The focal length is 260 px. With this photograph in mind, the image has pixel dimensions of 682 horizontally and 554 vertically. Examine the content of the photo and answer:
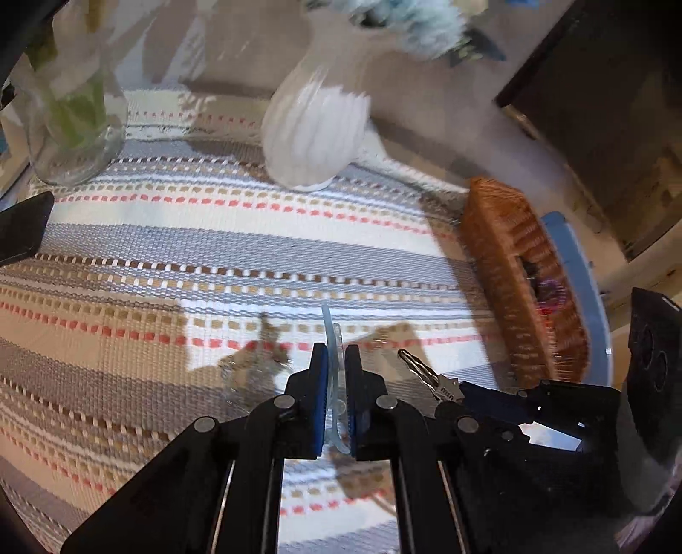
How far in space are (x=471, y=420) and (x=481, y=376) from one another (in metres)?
0.203

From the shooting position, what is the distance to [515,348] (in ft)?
0.789

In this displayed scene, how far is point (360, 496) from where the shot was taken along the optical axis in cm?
14.6

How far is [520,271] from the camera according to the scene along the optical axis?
0.700 ft

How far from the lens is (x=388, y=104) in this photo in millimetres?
278

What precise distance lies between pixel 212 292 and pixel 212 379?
0.063 meters

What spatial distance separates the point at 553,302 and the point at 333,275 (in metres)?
0.330

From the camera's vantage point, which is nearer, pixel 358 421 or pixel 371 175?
pixel 358 421

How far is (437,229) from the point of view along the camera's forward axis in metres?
0.294

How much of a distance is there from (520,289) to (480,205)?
0.097 m

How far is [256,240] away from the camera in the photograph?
0.677ft

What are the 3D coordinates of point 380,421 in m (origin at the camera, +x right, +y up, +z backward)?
(0.013, -0.043, -0.072)

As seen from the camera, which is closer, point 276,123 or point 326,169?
point 276,123

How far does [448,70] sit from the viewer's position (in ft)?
0.734

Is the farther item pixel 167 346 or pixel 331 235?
pixel 331 235

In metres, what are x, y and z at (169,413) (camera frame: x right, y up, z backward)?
(-0.112, -0.085, -0.130)

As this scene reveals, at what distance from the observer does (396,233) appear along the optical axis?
0.265 metres
